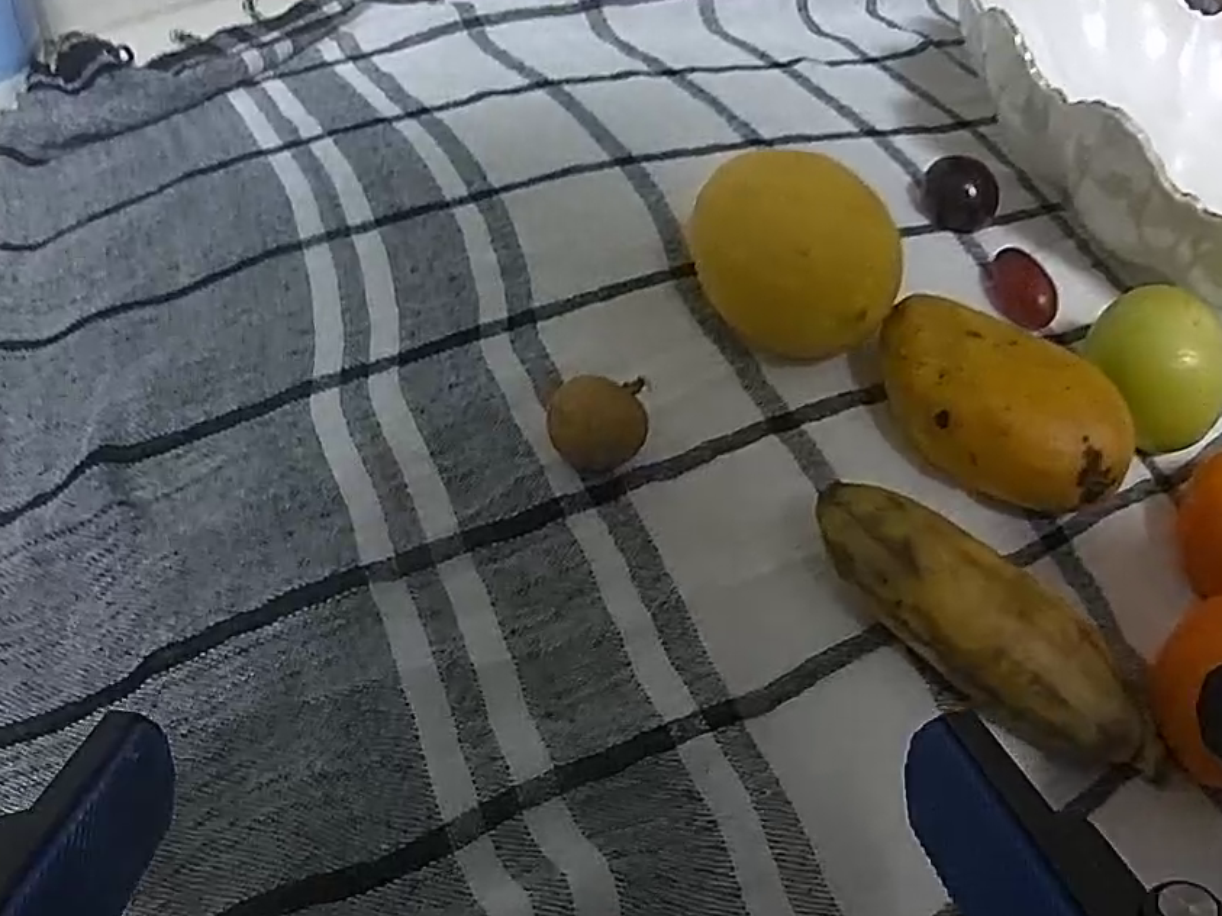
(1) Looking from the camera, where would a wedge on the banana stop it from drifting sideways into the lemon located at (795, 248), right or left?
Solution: Left
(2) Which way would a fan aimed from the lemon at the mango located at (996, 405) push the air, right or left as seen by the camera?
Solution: Right
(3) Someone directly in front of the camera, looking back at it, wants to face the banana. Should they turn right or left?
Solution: Left
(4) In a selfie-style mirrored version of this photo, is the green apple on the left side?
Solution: Yes
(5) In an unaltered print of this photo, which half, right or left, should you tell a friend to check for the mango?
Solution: Right
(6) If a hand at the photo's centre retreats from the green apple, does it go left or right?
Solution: Left
